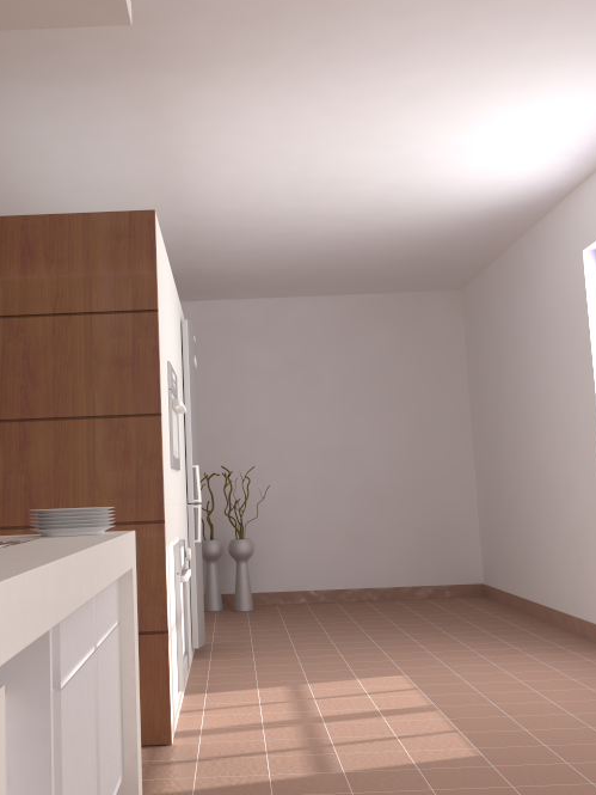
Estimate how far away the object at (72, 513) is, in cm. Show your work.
Endpoints: (30, 512), (114, 512)
Actual size ≈ 23.2 cm
Size in pixels = 114 − 30 = 84 px
Focal length ≈ 1060 px
Distance from the camera = focal length × actual size / size in pixels = 1060 × 23.2 / 84 = 292.8 cm
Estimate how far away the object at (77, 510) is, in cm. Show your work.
Endpoints: (30, 510), (114, 510)
Actual size ≈ 23.2 cm
Size in pixels = 114 − 30 = 84 px
Distance from the camera = focal length × actual size / size in pixels = 1060 × 23.2 / 84 = 292.8 cm
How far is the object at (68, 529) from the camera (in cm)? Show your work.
Endpoints: (32, 527), (111, 527)
Actual size ≈ 21.9 cm
Size in pixels = 111 − 32 = 79 px
Distance from the camera = focal length × actual size / size in pixels = 1060 × 21.9 / 79 = 293.8 cm
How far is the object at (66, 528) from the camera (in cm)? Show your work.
Endpoints: (31, 527), (114, 526)
Actual size ≈ 22.9 cm
Size in pixels = √((114 − 31)² + (527 − 526)²) = 83 px
Distance from the camera = focal length × actual size / size in pixels = 1060 × 22.9 / 83 = 292.5 cm
